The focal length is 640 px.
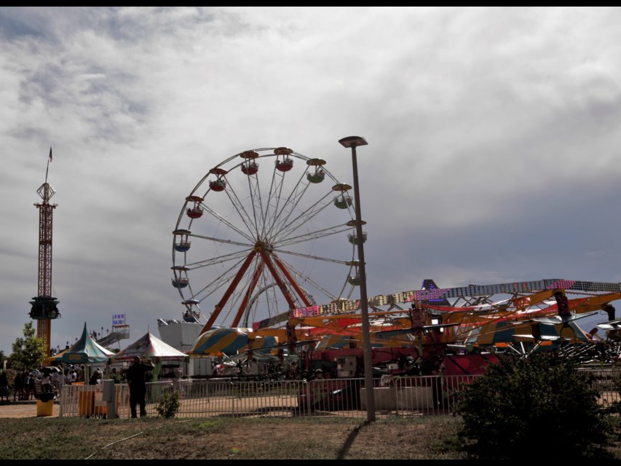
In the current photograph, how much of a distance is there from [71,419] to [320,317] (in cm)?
926

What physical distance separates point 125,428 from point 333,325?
10.9m

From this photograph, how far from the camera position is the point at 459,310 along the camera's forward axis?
2124cm

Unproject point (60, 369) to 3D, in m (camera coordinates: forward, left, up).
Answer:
(30.80, 11.98, -6.55)

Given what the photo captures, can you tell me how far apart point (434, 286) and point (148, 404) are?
3313 centimetres

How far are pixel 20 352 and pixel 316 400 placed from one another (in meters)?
27.3

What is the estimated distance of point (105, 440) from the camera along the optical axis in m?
11.9

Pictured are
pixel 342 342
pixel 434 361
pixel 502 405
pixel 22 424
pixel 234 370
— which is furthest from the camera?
pixel 234 370

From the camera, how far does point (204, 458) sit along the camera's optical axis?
10213 mm

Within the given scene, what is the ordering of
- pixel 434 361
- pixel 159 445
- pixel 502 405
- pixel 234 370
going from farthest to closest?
1. pixel 234 370
2. pixel 434 361
3. pixel 159 445
4. pixel 502 405

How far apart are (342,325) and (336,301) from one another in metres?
1.30

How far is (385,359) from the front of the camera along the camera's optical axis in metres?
24.1

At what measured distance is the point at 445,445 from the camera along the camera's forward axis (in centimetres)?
988

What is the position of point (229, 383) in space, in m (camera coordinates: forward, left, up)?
(16.17, 2.04, -3.80)

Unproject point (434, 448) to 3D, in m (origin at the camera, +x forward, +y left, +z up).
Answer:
(9.82, -1.91, -3.33)

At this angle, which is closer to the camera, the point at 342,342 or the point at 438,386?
the point at 438,386

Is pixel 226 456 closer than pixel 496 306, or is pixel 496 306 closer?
pixel 226 456

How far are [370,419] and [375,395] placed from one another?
4208 millimetres

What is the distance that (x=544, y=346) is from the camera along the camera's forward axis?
75.0 feet

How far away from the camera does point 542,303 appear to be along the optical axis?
933 inches

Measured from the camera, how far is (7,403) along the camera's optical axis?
2594 centimetres

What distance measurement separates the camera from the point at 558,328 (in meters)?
23.3
